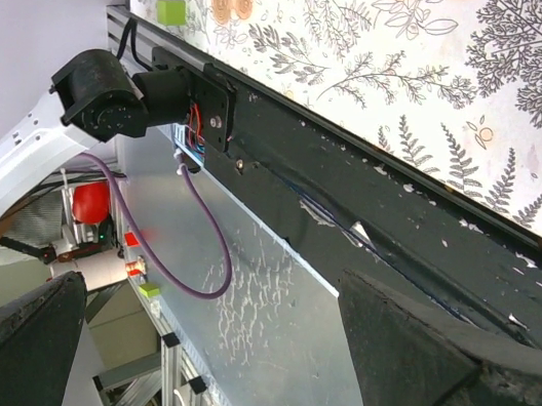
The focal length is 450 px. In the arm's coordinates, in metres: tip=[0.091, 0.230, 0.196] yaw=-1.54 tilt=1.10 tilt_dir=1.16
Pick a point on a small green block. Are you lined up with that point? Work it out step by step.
Small green block: at (171, 7)
Going straight down, the gripper lands at: (531, 173)
Gap right in the image ≈ -0.404 m
Gap up in the image ≈ 0.069 m
Image right, in the arm's axes = (cos(yaw), sin(yaw)) = (cos(-1.54), sin(-1.54)) = (0.031, -1.000)
Image up, in the arm's axes = (-sin(yaw), cos(yaw)) = (1.000, 0.031)
Move = gap right × image right + gap up × image up = -0.404 × (0.031, -1.000) + 0.069 × (1.000, 0.031) = (0.056, 0.406) m
Goal = tip + move = (0.091, 0.230) + (0.056, 0.406) = (0.147, 0.636) m
Length of the move = √(0.056² + 0.406²) = 0.410 m
Lined up (within 0.02 m)? 0.410 ≥ 0.02, so no
